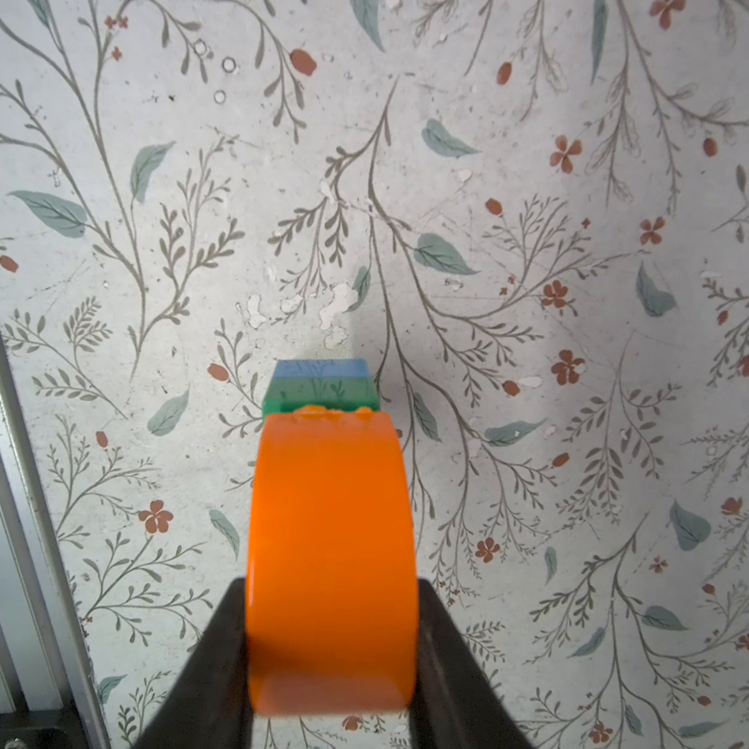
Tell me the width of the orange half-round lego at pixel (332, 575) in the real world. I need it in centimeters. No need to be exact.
About 3 centimeters
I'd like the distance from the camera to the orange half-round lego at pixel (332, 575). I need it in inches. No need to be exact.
About 3 inches
